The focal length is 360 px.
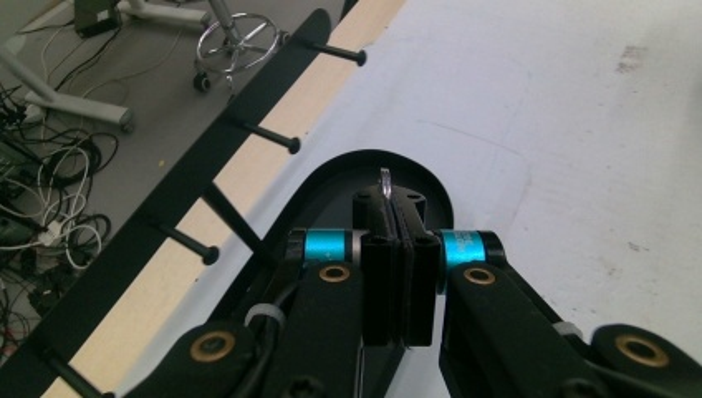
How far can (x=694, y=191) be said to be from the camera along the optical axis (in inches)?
13.10

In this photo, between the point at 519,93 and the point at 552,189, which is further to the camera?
the point at 519,93

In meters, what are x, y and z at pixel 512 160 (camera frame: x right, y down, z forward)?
(0.168, -0.041, 0.373)

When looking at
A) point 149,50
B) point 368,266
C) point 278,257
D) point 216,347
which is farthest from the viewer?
point 149,50

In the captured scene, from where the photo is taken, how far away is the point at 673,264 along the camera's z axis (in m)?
0.305

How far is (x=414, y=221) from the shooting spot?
9.4 centimetres

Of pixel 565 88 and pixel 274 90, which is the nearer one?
pixel 274 90

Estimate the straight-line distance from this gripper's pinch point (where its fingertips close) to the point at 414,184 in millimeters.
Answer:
260

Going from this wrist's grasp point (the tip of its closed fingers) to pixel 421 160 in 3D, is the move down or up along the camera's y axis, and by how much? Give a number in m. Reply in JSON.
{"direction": "up", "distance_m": 0.049}

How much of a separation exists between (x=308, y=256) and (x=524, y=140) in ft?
1.186

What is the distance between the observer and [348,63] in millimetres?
477

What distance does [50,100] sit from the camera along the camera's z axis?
1.424 metres

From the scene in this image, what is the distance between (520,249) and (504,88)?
0.653 ft

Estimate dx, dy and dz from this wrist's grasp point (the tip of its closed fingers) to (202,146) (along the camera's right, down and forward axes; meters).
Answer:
(-0.084, -0.034, 0.066)

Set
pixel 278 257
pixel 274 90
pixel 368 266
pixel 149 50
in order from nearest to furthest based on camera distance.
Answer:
pixel 368 266 < pixel 274 90 < pixel 278 257 < pixel 149 50

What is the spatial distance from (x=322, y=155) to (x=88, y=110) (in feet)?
4.728

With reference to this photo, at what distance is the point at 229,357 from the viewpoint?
54mm

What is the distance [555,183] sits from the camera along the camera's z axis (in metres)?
0.354

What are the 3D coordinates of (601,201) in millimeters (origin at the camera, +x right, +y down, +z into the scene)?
(238, 2, 339)

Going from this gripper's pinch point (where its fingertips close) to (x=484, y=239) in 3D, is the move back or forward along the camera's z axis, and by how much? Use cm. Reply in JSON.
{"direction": "back", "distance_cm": 2.6}

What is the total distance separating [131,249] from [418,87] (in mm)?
364

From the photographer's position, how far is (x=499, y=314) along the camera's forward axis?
60 mm

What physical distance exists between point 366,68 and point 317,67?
0.076 meters

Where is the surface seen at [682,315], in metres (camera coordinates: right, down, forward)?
(0.265, 0.093, 0.286)

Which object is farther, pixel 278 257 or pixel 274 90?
pixel 278 257

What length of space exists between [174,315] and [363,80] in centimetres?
33.9

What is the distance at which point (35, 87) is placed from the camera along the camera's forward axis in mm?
1358
